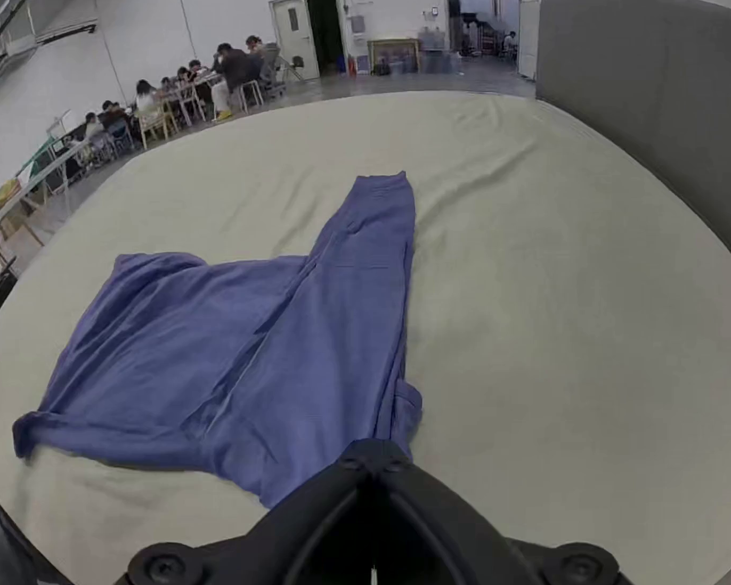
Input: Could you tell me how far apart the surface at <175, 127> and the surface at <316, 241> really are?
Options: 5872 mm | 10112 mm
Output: 5872 mm
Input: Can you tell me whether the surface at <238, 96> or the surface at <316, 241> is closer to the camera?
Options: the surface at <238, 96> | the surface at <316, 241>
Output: the surface at <316, 241>
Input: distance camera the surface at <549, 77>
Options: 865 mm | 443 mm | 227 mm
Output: 865 mm
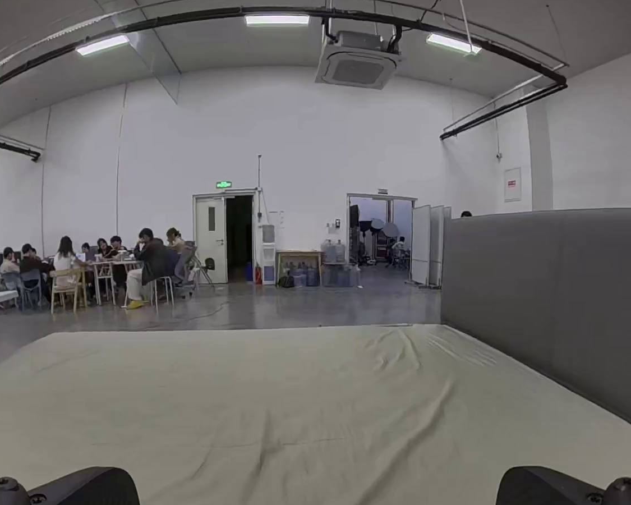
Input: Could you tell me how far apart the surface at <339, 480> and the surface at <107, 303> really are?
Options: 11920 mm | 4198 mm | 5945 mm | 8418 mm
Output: 5945 mm
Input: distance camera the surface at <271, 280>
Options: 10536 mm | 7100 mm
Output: 7100 mm
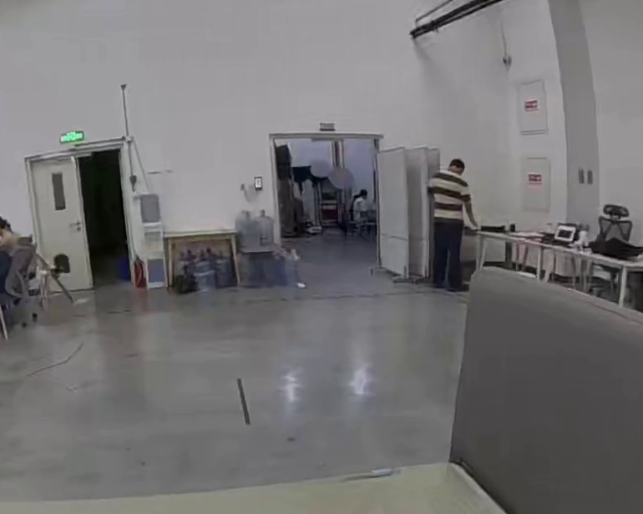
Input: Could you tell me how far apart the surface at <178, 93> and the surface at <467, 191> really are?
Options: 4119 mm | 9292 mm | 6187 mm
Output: 4119 mm
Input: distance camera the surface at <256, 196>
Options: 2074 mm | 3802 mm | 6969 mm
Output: 6969 mm
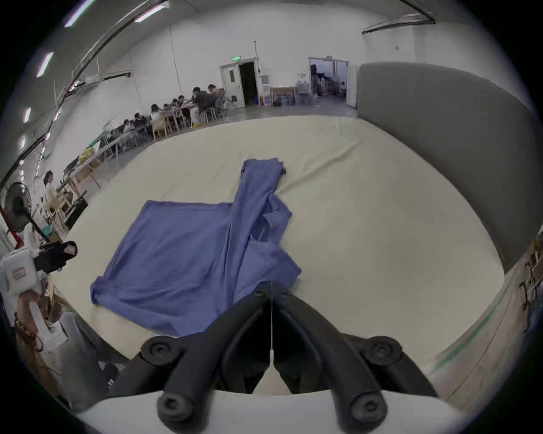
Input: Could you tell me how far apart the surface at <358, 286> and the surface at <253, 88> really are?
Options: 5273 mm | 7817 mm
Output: 7817 mm
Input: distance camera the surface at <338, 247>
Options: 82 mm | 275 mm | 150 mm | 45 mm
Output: 275 mm
